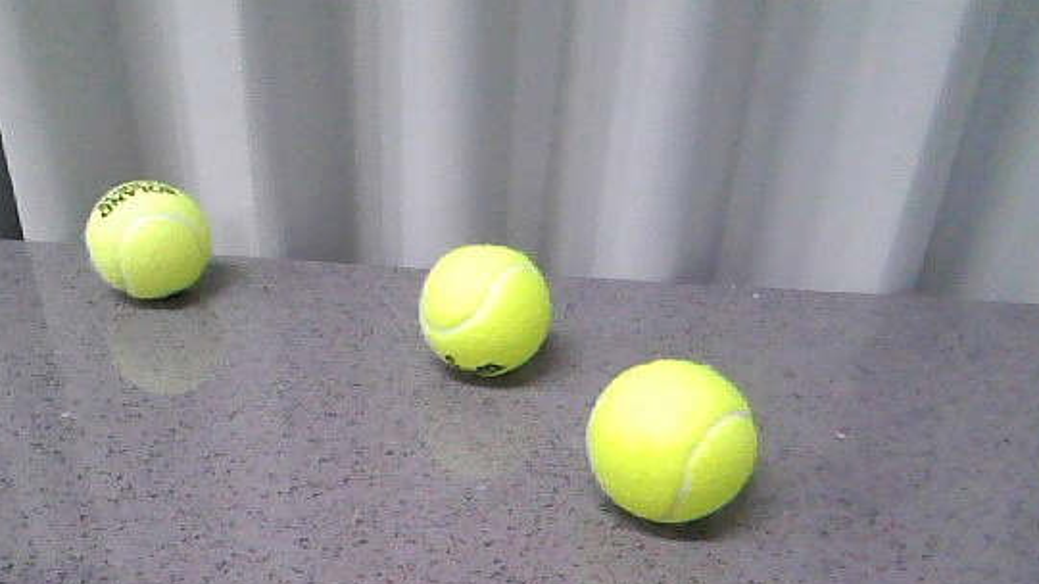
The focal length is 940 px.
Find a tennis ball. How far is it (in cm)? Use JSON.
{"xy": [669, 429], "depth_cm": 36.0}
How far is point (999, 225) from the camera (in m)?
0.594
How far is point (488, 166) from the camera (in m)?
0.590
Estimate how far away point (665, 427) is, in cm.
36.1
